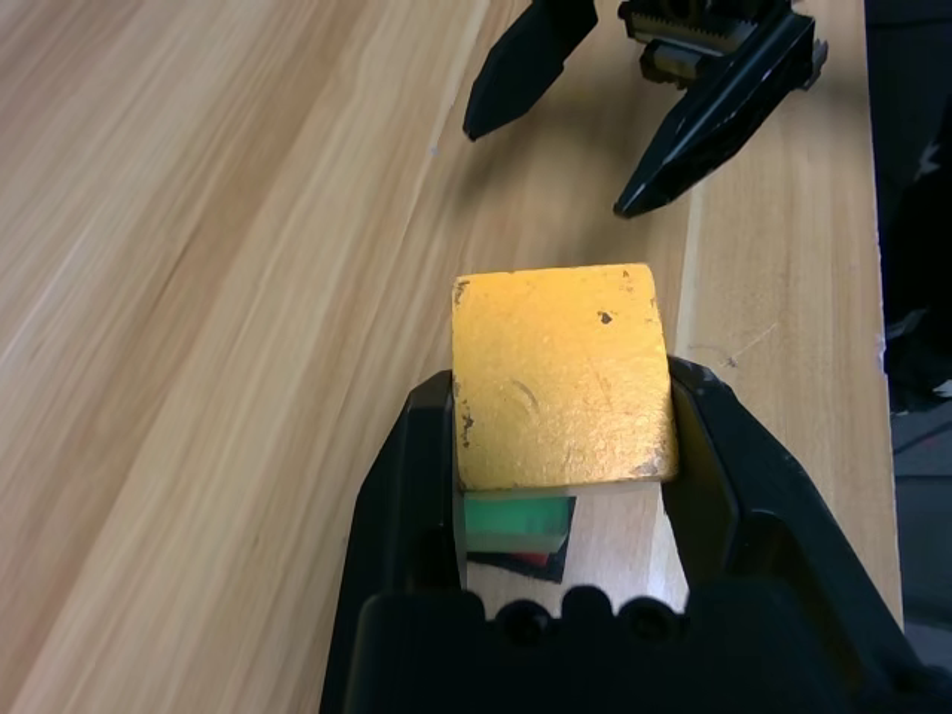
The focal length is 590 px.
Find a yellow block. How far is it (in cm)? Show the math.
Pixel: (561, 372)
Edges: (554, 267), (568, 487)
Size in pixels = √((568 − 554)² + (487 − 267)²) = 220 px
Actual size ≈ 4.2 cm
Depth = focal length × actual size / size in pixels = 590 × 4.2 / 220 = 11.3 cm
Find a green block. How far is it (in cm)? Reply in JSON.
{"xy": [515, 518], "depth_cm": 15.5}
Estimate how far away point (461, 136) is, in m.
0.32
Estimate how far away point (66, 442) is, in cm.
25.6
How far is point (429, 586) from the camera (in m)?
0.08
